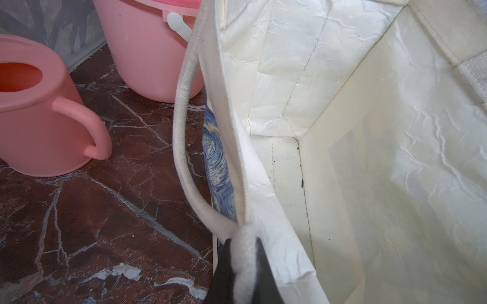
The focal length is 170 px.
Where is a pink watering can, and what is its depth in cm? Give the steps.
Position in the image: (53, 133)
Opposite edges: (56, 53), (56, 175)
Apparent size = 175 - 53 = 122 px
Real size ≈ 14.0 cm
Distance = focal length × real size / apparent size = 170 × 14.0 / 122 = 19.5 cm
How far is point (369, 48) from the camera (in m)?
0.196
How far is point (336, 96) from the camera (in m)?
0.254
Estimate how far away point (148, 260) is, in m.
0.213
